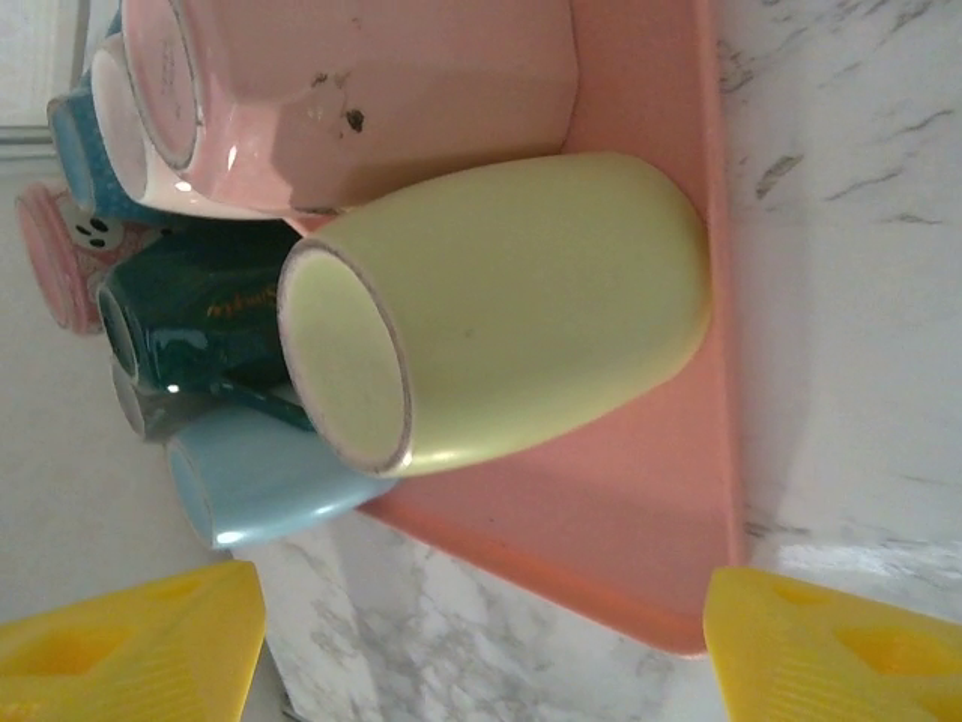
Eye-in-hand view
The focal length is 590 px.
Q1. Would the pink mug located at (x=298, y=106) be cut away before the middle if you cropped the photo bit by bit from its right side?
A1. no

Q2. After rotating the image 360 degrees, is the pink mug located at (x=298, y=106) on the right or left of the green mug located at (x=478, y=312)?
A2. left

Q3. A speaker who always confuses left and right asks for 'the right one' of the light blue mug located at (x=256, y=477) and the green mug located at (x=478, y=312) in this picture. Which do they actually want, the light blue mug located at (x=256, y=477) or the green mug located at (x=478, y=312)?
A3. the light blue mug

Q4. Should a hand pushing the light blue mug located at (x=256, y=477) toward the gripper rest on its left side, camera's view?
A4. yes

